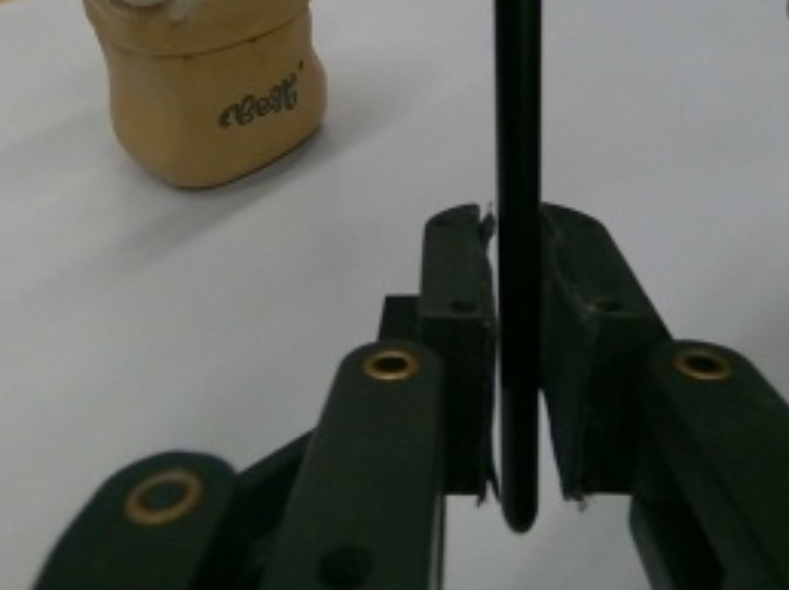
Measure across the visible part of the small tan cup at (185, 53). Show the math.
True span ~ 7.4 cm
Endpoints: (107, 72), (309, 25)
Span in the image = sqrt((309 - 107)**2 + (72 - 25)**2) = 207 px
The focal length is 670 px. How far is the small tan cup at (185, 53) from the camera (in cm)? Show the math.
Distance = focal length * true span / span in the image = 670 * 7.4 / 207 = 24.0 cm
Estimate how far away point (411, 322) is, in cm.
8.6
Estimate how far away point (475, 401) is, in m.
0.077
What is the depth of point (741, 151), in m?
0.286
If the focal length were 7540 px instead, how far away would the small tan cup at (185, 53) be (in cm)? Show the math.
Distance = focal length * true span / span in the image = 7540 * 7.4 / 207 = 269.5 cm
